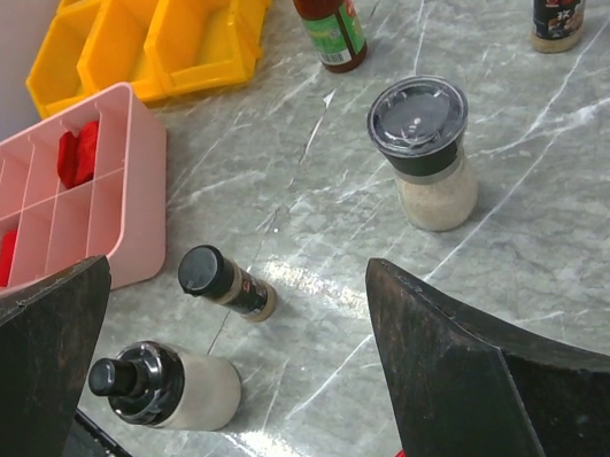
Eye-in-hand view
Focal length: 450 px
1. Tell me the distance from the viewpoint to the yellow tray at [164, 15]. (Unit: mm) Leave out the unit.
575
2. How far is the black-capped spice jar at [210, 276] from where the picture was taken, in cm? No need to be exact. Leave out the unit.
34
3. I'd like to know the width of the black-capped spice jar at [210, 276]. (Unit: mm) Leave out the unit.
34
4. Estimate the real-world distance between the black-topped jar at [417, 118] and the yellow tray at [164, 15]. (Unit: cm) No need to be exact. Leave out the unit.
41
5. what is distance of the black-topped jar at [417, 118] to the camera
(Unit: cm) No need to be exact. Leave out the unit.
29
